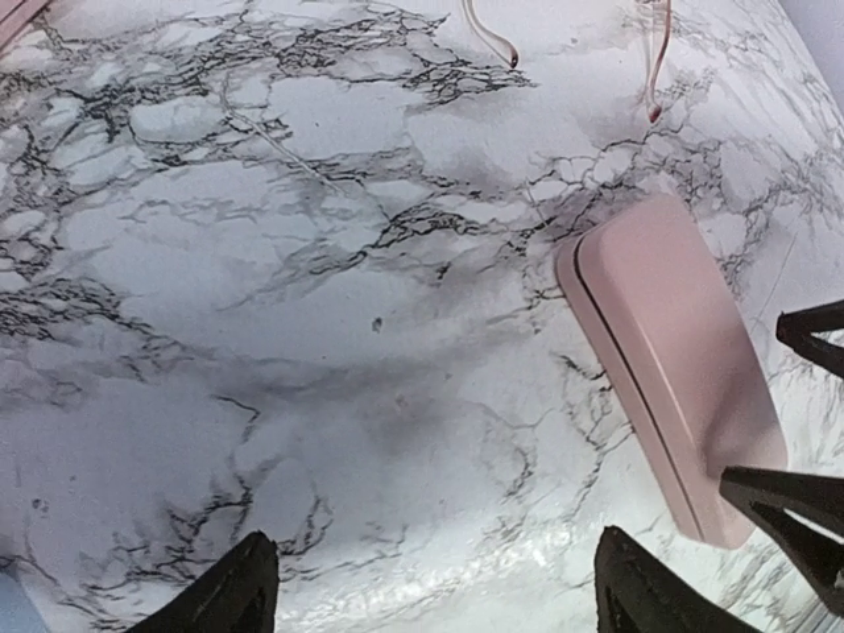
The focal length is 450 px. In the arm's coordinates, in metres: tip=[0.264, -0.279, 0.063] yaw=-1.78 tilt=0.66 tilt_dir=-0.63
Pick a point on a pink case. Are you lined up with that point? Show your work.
Pink case: at (646, 290)
Spot straight below the gripper: (386, 505)
Offset right in the picture ≈ 0.091 m
Offset up in the picture ≈ 0.075 m
Picture right, in the arm's axes = (cos(yaw), sin(yaw)) = (cos(-1.78), sin(-1.78)) = (-0.208, -0.978)
Picture up, in the arm's axes = (-sin(yaw), cos(yaw)) = (0.978, -0.208)
Move = offset right × picture right + offset up × picture up = 0.091 × (-0.208, -0.978) + 0.075 × (0.978, -0.208) = (0.054, -0.105) m
New position = tip + move = (0.264, -0.279) + (0.054, -0.105) = (0.318, -0.384) m
Length of the move = √(0.054² + (-0.105)²) = 0.118 m
Lined up (within 0.02 m)? 0.118 ≥ 0.02, so no
